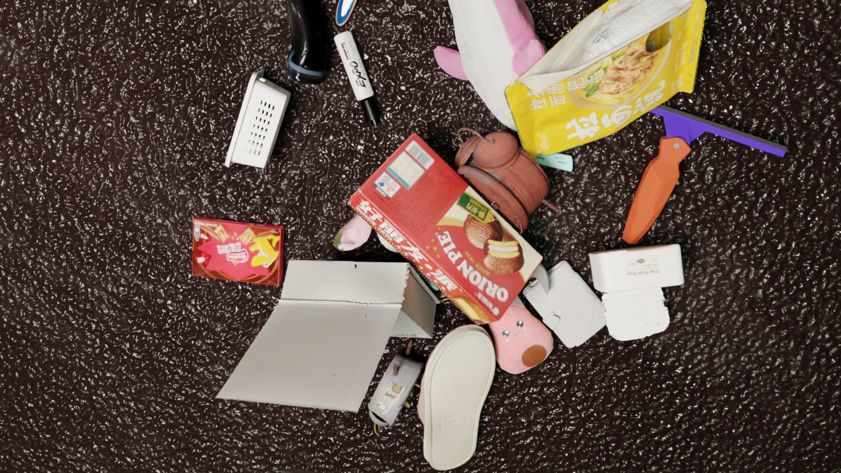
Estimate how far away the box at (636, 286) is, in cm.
82.4
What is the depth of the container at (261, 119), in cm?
81.7
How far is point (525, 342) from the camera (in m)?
0.855
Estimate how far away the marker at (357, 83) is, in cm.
81.4
